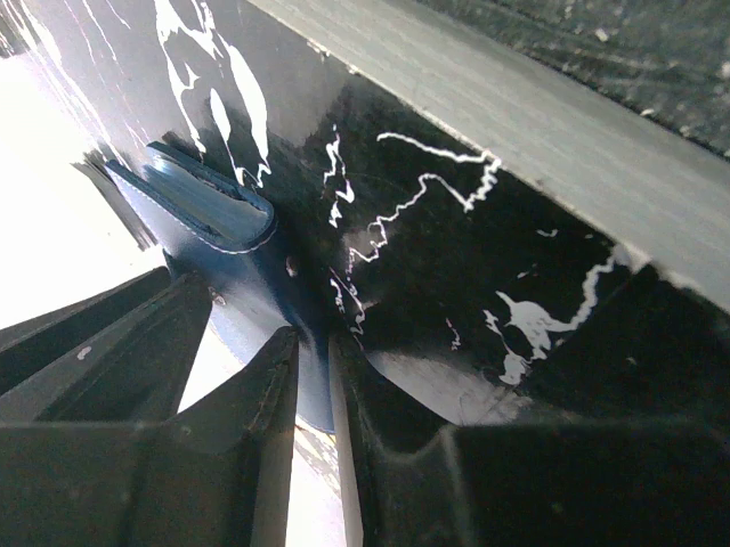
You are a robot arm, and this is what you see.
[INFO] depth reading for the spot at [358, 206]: 0.09 meters
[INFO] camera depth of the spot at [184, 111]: 0.12 meters
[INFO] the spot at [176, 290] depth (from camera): 0.15 meters
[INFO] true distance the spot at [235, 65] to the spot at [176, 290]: 0.09 meters
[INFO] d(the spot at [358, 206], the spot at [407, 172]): 0.02 meters
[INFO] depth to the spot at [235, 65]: 0.09 meters
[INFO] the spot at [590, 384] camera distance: 0.07 meters
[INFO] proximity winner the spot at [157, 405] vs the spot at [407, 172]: the spot at [407, 172]
